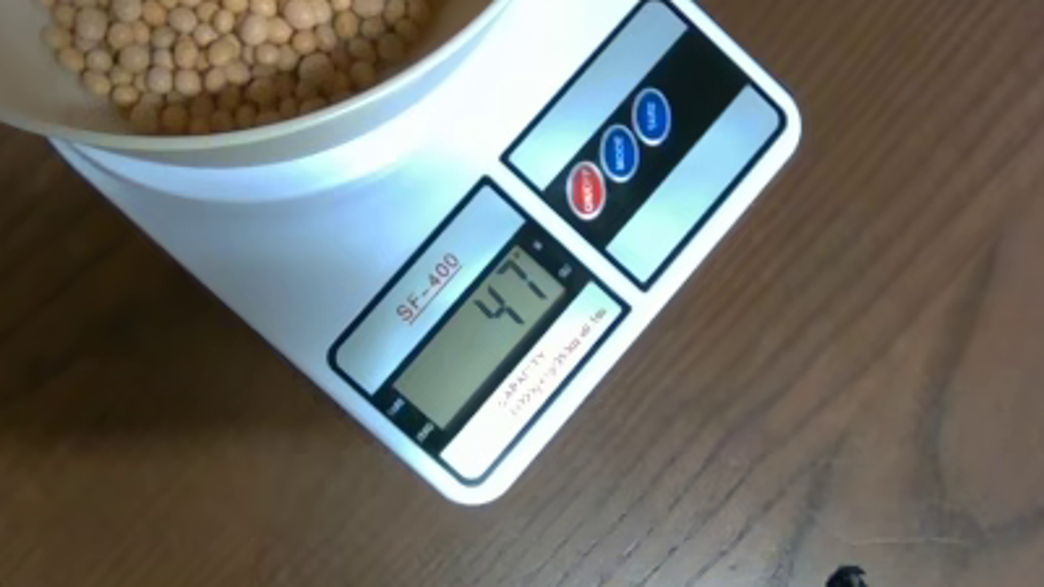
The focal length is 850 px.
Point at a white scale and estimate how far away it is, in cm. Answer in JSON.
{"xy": [455, 285], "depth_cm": 23.7}
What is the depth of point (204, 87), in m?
0.211
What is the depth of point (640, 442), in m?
0.252
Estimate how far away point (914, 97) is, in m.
0.263
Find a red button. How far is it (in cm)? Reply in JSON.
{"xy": [588, 194], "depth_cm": 24.2}
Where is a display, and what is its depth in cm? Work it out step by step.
Pixel: (518, 290)
Opposite edges: (417, 405), (541, 268)
Size in pixels = √((541 − 417)² + (405 − 268)²) = 185 px
Physical size ≈ 5.2 cm
Depth = focal length × physical size / size in pixels = 850 × 5.2 / 185 = 23.9 cm
